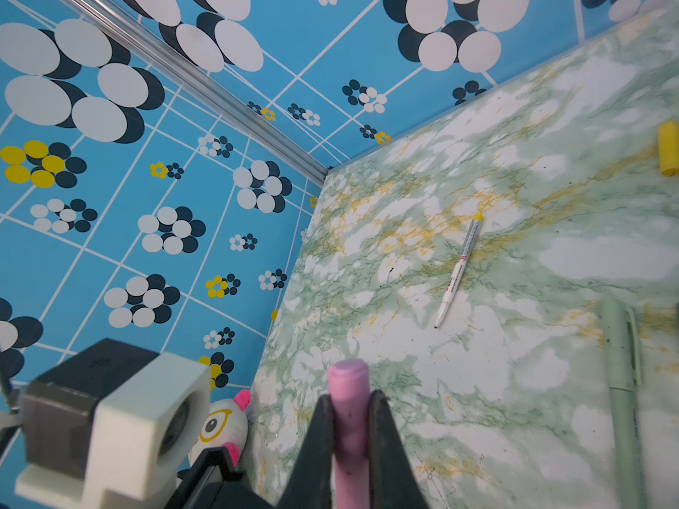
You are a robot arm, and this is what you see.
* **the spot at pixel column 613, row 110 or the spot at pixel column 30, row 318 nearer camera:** the spot at pixel column 613, row 110
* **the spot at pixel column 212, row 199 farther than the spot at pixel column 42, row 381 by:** 55 centimetres
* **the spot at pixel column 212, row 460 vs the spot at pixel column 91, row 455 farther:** the spot at pixel column 212, row 460
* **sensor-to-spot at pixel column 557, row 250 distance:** 25 centimetres
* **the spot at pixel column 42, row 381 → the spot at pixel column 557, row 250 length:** 33 centimetres
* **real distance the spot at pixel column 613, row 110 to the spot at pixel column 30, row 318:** 82 centimetres
